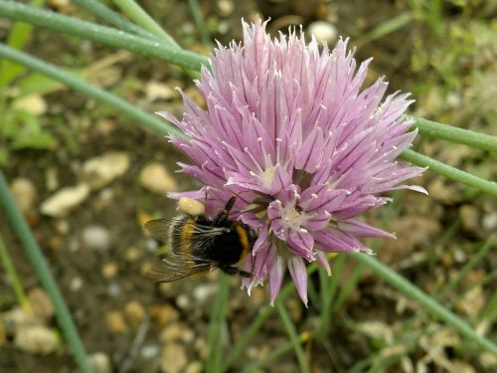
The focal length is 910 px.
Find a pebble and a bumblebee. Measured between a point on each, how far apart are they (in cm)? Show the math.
Pebble: at (65, 201), depth: about 23.1 cm
Bumblebee: at (201, 245), depth: about 13.4 cm
Offset across the image: about 4.0 cm
Depth offset = 23.1 - 13.4 = 9.7 cm
Straight-line distance = sqrt(offset across the image^2 + depth offset^2) = sqrt(4.0^2 + 9.7^2) = 10.5 cm
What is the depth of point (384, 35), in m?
0.276
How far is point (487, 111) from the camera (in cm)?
25.6
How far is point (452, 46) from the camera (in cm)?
27.2
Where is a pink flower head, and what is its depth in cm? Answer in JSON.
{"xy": [294, 149], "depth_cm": 12.6}
